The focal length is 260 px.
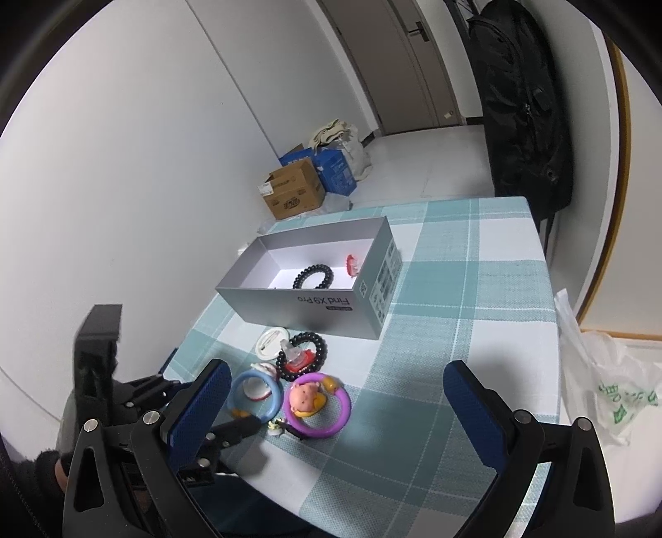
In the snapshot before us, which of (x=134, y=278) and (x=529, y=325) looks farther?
(x=134, y=278)

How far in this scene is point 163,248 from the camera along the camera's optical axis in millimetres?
860

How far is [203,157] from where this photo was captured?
3.098ft

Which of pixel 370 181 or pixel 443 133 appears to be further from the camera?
pixel 443 133

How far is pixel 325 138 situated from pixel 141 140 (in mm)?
1008

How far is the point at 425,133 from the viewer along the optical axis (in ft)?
6.228

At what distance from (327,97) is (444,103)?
1.051 meters

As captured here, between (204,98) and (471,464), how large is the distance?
1.462 metres

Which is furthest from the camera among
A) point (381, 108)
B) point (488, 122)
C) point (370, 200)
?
point (381, 108)

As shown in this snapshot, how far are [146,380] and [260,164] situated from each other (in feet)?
4.291

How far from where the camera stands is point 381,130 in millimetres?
2208

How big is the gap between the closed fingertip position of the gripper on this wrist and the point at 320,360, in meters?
0.091

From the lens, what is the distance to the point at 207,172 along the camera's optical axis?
977mm

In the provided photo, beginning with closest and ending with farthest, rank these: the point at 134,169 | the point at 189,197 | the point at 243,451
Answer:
the point at 243,451, the point at 134,169, the point at 189,197

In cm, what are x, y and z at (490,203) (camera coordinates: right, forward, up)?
(19.6, 27.3, 10.8)

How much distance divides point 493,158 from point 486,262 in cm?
32.3

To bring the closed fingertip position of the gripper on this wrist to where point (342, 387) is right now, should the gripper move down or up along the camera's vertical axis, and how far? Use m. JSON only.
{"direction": "down", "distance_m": 0.040}

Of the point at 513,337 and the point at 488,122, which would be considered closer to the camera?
the point at 513,337

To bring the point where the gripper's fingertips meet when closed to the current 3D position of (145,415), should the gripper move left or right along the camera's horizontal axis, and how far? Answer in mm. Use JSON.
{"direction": "left", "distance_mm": 64}

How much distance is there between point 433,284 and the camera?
9.04 inches

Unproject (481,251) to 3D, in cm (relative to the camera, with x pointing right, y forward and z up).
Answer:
(14.6, 22.9, 3.7)

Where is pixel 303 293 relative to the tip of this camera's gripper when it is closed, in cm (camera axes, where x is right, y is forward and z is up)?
(-2.8, 7.0, 3.2)

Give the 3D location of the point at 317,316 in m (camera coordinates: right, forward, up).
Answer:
(-0.018, 0.219, -0.025)

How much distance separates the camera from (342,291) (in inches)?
7.05

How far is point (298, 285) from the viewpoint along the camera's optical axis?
1.005 ft

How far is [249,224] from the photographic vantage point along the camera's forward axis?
122.2 cm

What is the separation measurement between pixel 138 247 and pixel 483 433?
1109 millimetres
